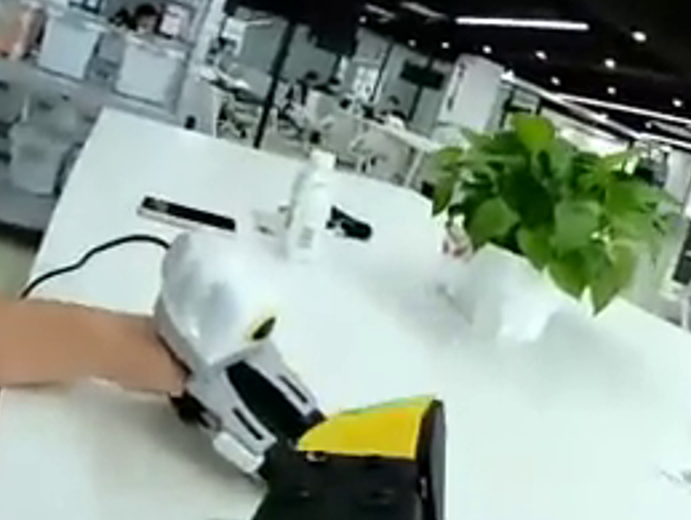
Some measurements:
Query: how much further is the spot at (444, 105) than the spot at (217, 454) from the cam
Result: 4.710m
Query: The spot at (137, 54) vs the spot at (348, 508): is the first one farther from the camera?
Result: yes
Query: Check: the spot at (382, 49) nearer than 3m to camera?
Result: no
Query: Depth estimate for the spot at (481, 430), please.
Result: 0.524m
Query: please estimate depth for the spot at (140, 188)
Result: 0.981m
Query: Tell me how far it is between the spot at (481, 430) and the spot at (140, 188).
Result: 0.737m
